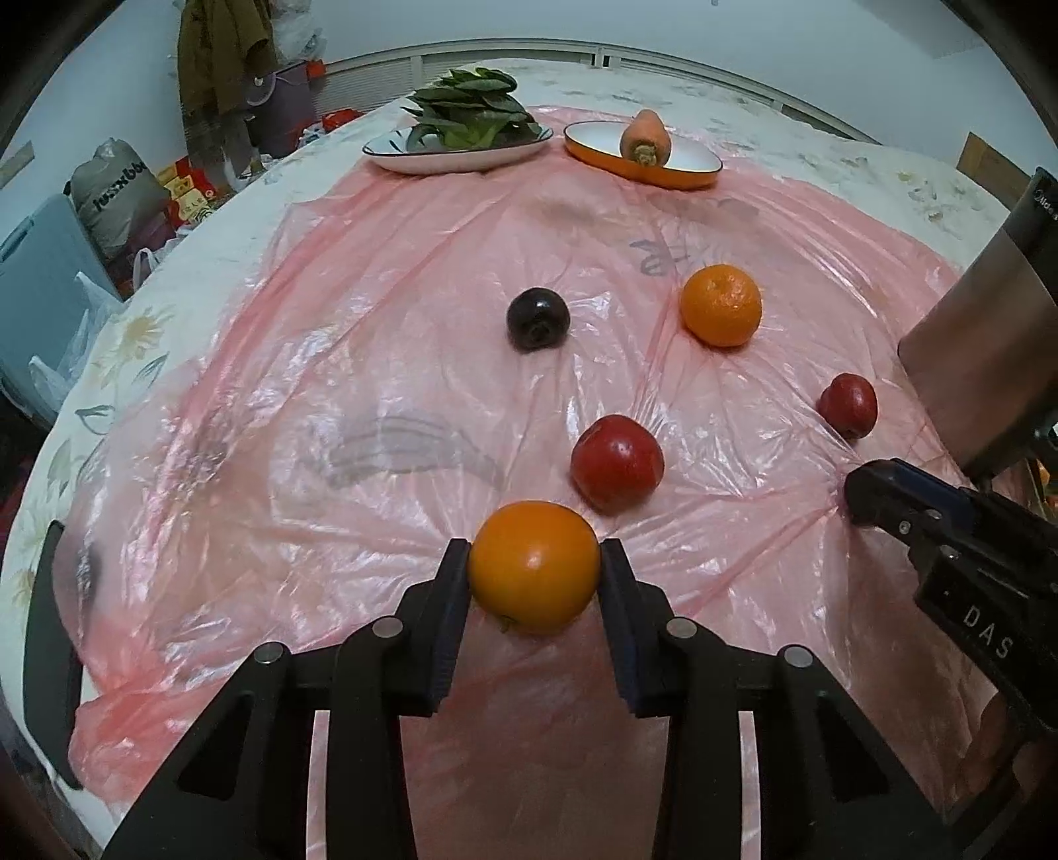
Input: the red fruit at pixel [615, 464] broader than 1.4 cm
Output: Yes.
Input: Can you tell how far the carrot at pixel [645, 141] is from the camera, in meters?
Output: Approx. 0.276 m.
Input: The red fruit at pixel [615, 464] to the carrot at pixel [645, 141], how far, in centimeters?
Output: Approx. 31.8 cm.
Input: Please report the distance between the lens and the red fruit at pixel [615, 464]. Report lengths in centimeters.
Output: Approx. 13.4 cm.
